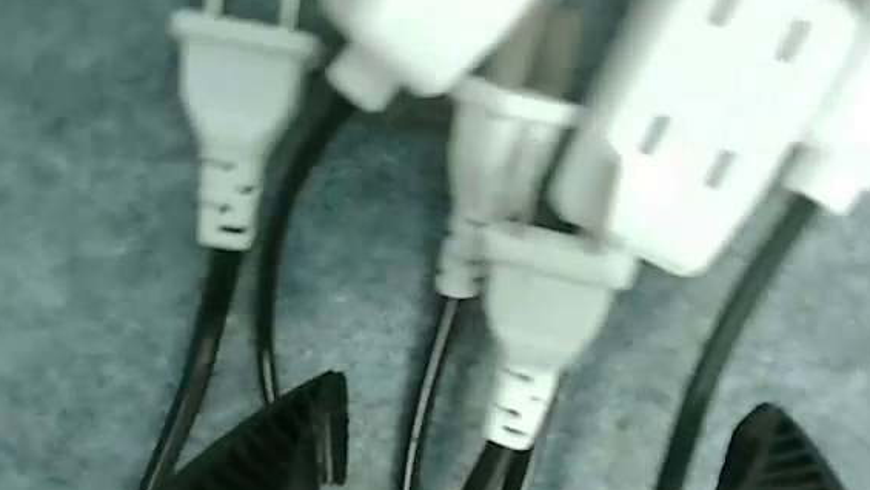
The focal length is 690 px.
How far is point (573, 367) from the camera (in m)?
0.135
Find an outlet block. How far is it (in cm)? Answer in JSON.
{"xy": [702, 97], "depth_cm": 10.6}
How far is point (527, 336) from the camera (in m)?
0.114
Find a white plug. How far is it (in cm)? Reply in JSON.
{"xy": [528, 299], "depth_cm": 11.4}
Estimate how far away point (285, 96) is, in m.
0.112
